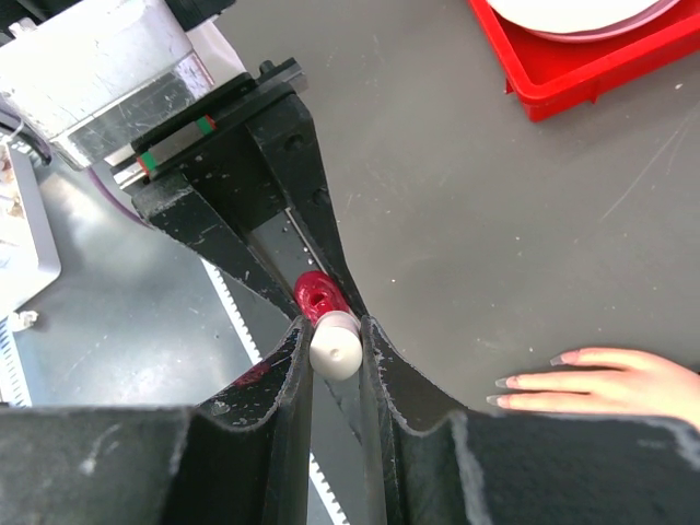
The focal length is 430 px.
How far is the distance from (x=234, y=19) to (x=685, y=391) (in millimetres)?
711

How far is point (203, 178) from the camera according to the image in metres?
0.167

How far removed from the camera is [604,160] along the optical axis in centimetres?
42.3

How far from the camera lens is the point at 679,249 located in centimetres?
38.6

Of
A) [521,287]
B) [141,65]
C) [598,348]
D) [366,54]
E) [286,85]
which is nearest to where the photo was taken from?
[141,65]

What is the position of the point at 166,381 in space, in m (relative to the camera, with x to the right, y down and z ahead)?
(-0.232, 0.146, 0.540)

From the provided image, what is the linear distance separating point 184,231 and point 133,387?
19.03 inches

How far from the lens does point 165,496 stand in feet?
0.097

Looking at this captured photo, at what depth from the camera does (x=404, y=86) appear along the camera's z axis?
516mm

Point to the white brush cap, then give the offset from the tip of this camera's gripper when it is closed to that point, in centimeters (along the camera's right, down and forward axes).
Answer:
(335, 348), offset (0.0, 0.3, -2.9)

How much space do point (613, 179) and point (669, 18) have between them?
0.572 ft

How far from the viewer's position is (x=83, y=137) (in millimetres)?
100

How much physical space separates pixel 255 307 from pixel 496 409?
0.290 meters

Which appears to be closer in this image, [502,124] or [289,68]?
[289,68]

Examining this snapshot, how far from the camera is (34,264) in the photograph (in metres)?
0.616

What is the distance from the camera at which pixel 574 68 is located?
1.463 ft

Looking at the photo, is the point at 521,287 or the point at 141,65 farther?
the point at 521,287

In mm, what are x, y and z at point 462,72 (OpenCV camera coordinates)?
(130, -224, 494)
